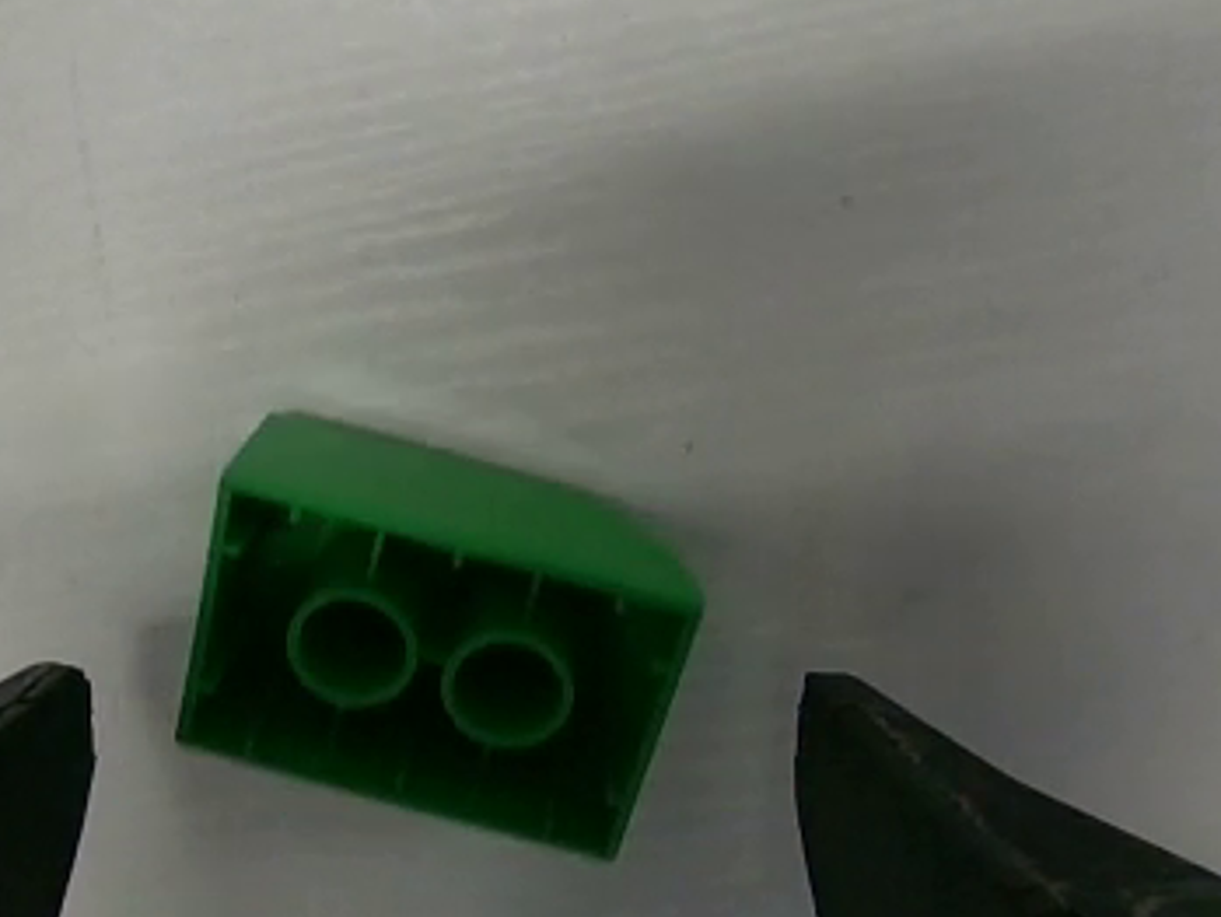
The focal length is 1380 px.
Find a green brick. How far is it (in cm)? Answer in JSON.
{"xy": [446, 635], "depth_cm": 13.8}
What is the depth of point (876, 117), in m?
0.13
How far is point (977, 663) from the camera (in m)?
0.15
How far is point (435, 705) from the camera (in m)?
0.15
